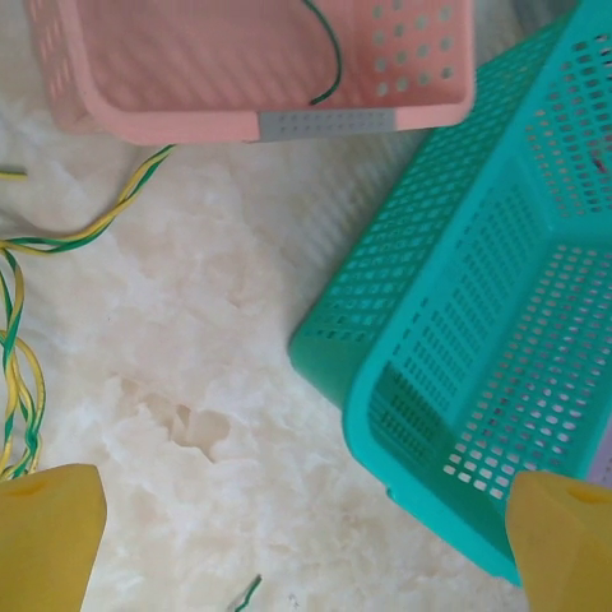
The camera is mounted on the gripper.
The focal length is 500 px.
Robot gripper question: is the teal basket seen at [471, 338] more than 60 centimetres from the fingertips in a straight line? no
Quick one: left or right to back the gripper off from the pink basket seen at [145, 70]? right
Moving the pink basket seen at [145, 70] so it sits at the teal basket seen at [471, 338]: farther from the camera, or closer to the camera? farther
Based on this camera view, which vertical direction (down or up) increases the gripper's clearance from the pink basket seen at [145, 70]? down
